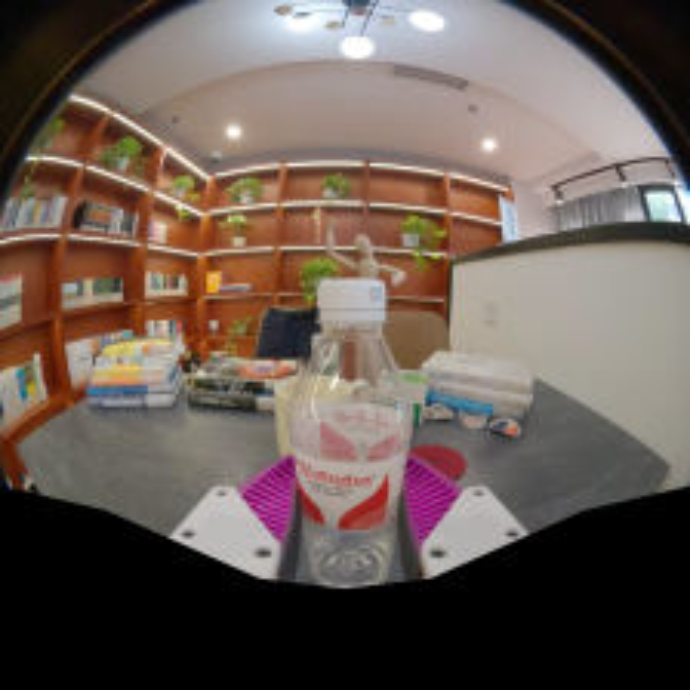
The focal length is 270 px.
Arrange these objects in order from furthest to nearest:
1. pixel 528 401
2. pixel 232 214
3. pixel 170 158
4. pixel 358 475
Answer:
pixel 232 214, pixel 170 158, pixel 528 401, pixel 358 475

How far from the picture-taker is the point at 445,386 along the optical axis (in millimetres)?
500

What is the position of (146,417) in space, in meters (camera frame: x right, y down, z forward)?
(-0.376, 0.138, 0.387)

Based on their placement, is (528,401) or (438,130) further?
(438,130)

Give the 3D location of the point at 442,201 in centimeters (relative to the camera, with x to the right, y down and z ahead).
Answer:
(94.8, -140.4, 227.2)

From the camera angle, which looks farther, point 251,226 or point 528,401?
point 251,226

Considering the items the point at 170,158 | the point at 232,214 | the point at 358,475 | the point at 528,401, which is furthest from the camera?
the point at 232,214

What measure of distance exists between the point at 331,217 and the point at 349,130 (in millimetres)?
879

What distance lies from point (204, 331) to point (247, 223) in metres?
1.172

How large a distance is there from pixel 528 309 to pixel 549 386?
26.3 cm

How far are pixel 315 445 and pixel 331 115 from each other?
2.361m

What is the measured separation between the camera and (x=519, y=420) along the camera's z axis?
1.353 feet

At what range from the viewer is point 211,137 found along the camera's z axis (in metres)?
1.604

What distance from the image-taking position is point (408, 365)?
116.6 cm

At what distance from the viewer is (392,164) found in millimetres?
2112

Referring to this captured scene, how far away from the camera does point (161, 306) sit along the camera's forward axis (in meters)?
2.025

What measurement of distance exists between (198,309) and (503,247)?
2.583m

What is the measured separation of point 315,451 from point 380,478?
28 millimetres

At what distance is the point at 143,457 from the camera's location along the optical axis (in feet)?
0.896

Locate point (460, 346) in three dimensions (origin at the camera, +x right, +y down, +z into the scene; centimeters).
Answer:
(57.8, 1.2, 127.7)

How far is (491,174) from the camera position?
2129mm

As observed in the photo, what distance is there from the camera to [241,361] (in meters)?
0.613

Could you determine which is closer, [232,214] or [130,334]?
[130,334]
